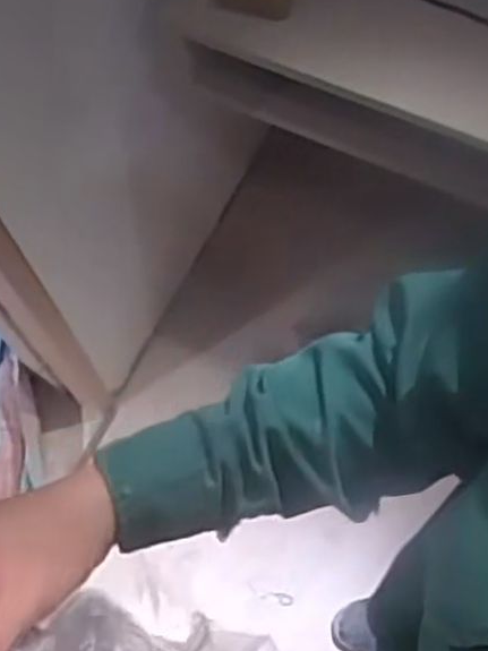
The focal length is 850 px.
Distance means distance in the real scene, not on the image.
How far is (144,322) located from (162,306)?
0.145 ft

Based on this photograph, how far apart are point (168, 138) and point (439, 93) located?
61.6 cm

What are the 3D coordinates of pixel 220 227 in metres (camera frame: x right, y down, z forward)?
(-0.043, -0.178, 1.550)

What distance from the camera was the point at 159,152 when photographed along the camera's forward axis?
4.696 feet

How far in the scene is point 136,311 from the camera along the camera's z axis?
1.550 metres

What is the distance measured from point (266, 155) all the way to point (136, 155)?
0.236 m

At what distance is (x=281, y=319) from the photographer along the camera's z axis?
1.609 m

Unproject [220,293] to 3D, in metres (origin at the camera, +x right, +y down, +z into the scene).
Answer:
(-0.043, -0.057, 1.562)

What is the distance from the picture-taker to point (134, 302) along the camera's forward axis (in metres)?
1.544

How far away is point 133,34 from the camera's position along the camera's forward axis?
122.0cm

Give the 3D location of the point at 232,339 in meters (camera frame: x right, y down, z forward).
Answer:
(-0.021, 0.026, 1.595)

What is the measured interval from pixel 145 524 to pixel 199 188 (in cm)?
112.0

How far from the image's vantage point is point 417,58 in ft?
3.028

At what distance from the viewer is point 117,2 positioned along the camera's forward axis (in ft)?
3.767

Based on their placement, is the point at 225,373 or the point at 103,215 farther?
the point at 225,373

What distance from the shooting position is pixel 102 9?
1.156 metres

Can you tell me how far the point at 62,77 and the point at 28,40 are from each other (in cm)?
8.3

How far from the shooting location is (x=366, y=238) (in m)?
1.548

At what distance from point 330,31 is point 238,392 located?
0.581m
